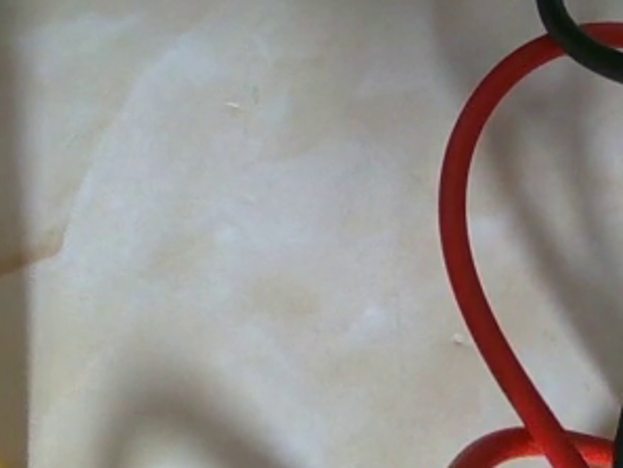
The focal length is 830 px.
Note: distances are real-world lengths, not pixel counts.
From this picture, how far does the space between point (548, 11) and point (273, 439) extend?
6.4 centimetres

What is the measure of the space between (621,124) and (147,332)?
6.7 centimetres

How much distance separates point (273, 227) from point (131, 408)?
0.028 m

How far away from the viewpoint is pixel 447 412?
10.2cm

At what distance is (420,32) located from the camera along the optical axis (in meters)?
0.109

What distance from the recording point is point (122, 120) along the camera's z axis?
0.107 metres

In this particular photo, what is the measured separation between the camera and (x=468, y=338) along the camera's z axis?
4.05 inches

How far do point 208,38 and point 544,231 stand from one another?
5.0cm

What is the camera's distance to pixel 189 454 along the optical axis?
101 mm

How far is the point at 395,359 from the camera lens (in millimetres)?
103

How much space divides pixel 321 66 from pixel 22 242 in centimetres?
4.4

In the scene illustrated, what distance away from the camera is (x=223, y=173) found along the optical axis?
10.6cm

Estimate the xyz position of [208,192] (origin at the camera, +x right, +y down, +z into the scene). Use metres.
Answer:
(-0.013, -0.005, 0.106)

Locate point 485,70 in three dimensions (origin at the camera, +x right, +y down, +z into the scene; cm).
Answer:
(2.3, -2.2, 10.8)

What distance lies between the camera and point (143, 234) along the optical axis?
0.105 metres

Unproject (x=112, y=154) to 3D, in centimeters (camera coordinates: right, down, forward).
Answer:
(-2.5, -1.0, 10.6)

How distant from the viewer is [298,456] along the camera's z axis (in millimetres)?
101
